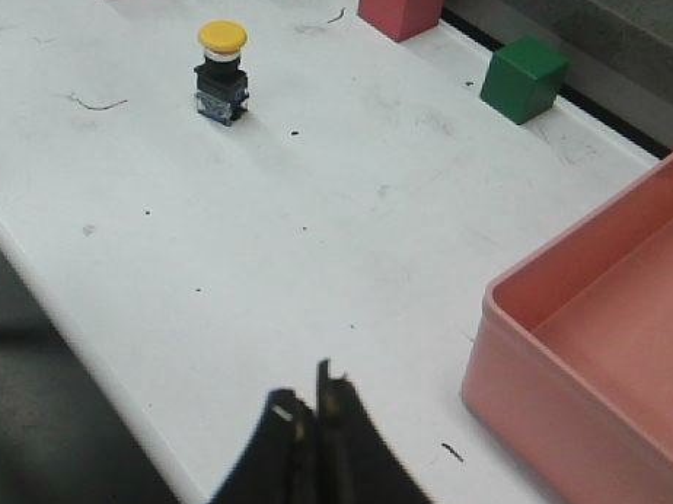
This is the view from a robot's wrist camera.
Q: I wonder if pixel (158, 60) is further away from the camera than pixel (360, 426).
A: Yes
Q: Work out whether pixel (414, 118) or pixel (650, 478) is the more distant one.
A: Pixel (414, 118)
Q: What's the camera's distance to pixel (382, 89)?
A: Roughly 65.1 centimeters
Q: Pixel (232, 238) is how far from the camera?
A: Roughly 51.5 centimeters
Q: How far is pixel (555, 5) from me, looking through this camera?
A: Roughly 63.1 centimeters
